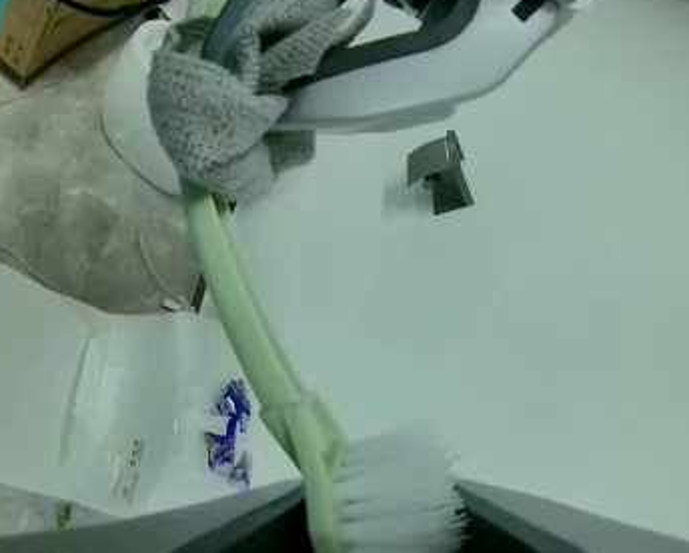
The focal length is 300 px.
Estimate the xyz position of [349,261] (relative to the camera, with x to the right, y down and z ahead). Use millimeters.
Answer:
(12, -40, 799)

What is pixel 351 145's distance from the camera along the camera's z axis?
1.12 metres

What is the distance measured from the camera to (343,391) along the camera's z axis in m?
0.61

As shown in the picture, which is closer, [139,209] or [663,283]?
[663,283]

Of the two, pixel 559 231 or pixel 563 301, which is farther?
pixel 559 231

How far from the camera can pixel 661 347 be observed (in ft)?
1.04

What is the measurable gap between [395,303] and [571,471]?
0.46m

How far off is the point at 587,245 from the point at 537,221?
0.12m

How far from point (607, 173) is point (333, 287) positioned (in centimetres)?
70.7

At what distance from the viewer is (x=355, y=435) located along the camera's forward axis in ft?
1.77

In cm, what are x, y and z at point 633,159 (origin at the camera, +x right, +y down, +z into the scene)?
(63.0, -29.9, 49.8)

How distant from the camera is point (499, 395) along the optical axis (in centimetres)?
43.4

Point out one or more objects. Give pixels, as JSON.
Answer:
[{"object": "toilet brush", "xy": [393, 537]}]

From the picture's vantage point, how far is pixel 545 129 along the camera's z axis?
674 millimetres

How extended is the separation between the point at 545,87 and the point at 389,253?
2.397 feet

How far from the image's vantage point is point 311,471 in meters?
0.08

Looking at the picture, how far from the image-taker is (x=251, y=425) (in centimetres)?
50.3

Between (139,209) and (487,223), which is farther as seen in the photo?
(139,209)
